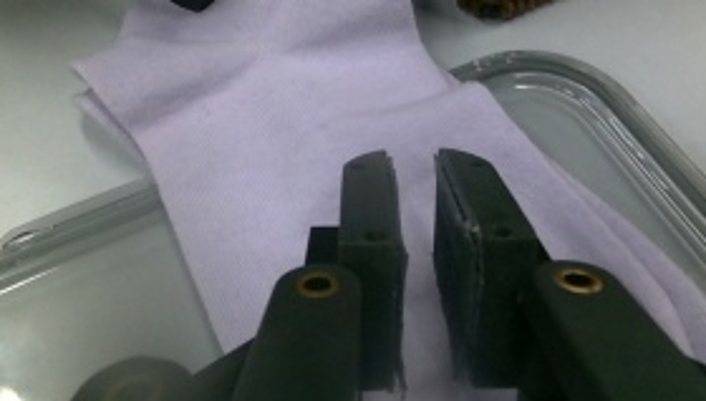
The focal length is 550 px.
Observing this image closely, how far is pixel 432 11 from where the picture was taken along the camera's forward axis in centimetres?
17.2

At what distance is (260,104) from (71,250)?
0.064 m

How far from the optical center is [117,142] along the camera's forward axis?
15.9 cm

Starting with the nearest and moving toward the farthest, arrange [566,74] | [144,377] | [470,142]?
[144,377] → [470,142] → [566,74]

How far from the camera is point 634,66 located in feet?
0.511

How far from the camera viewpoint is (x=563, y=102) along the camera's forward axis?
151mm

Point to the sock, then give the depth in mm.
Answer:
(311, 99), 125 mm

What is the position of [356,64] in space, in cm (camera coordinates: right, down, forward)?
(0.1, -3.3, 13.2)

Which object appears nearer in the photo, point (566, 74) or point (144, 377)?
point (144, 377)

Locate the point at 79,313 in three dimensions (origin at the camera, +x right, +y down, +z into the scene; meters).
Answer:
(-0.066, 0.027, 0.135)

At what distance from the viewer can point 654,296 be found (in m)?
0.097

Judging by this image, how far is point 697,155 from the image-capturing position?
141mm

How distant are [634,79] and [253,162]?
11.2cm

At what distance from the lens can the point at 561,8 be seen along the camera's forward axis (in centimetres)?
16.8

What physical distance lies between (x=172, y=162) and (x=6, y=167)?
6.8cm

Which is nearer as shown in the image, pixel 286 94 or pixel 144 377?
pixel 144 377

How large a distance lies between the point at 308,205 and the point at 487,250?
0.158 ft

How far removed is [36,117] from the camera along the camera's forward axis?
16.7cm
